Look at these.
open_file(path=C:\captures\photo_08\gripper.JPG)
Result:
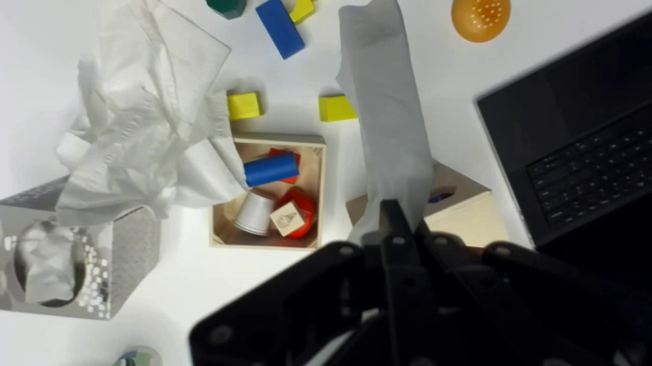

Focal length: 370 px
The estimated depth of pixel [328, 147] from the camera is 49 centimeters.
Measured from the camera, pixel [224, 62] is 46 centimeters away.
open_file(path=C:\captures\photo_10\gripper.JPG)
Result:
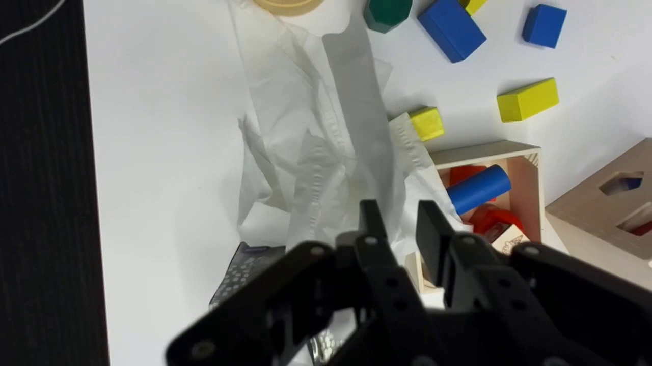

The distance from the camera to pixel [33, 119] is 124 centimeters.
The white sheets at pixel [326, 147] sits 39 centimeters from the camera.
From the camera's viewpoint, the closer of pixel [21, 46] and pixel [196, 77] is pixel [196, 77].
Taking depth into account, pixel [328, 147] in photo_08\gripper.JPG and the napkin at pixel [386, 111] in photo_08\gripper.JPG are 32 centimeters apart.
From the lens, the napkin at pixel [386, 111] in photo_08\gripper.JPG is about 17 centimeters away.
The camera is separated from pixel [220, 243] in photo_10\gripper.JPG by 43 centimeters.
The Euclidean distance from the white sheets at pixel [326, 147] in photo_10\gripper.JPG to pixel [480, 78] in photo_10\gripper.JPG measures 18 centimeters.
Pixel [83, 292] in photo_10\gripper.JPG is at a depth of 136 centimeters.
